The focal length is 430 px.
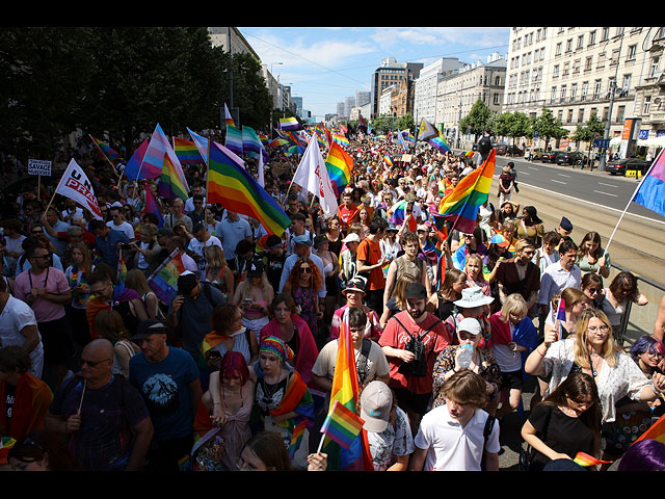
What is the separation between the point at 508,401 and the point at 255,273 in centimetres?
282

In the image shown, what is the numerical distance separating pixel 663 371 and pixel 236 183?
4.83m

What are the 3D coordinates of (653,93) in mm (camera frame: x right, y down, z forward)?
(33610, -16396, 45219)

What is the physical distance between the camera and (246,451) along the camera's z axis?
93.5 inches

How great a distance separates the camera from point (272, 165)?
21.5 m

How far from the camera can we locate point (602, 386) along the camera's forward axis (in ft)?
10.7

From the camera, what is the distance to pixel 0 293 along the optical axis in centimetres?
376

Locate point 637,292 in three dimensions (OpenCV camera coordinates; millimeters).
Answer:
(3229, 457, 4566)

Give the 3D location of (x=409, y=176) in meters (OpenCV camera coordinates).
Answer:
(2.61, -2.47, 14.53)

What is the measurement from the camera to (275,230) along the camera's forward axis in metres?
5.44

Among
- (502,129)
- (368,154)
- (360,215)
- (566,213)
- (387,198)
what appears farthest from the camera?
(502,129)

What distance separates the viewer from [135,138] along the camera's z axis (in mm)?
23484

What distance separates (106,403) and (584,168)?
155ft

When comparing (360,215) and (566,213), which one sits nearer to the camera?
(360,215)

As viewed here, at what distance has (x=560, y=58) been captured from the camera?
62.2 m

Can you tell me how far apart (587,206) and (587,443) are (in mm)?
18730

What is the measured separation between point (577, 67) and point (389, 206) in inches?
2477

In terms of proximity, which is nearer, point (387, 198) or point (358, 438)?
point (358, 438)

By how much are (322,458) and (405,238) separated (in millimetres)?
3330

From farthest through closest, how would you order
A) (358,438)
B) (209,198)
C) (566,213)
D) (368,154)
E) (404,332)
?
(368,154) > (566,213) > (209,198) > (404,332) > (358,438)

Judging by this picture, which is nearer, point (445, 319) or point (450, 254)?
point (445, 319)

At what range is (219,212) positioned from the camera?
10.2m

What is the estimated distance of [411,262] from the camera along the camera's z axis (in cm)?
512
